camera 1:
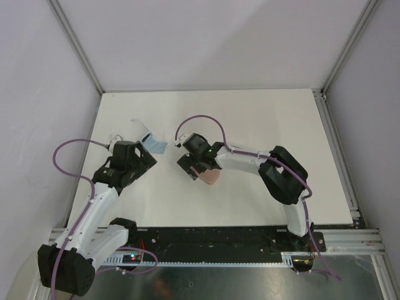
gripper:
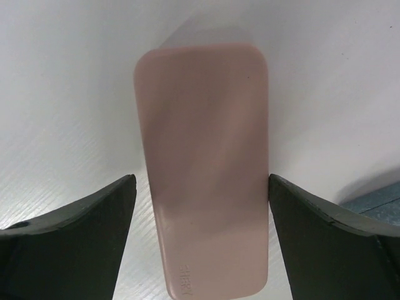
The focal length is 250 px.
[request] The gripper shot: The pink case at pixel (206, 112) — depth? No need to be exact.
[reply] 13 centimetres
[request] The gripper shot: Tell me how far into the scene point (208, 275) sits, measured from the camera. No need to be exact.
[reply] 16 centimetres
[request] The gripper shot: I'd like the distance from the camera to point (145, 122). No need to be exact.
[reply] 12 centimetres
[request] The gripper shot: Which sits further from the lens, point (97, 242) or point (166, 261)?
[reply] point (166, 261)
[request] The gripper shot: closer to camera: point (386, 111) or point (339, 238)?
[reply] point (339, 238)
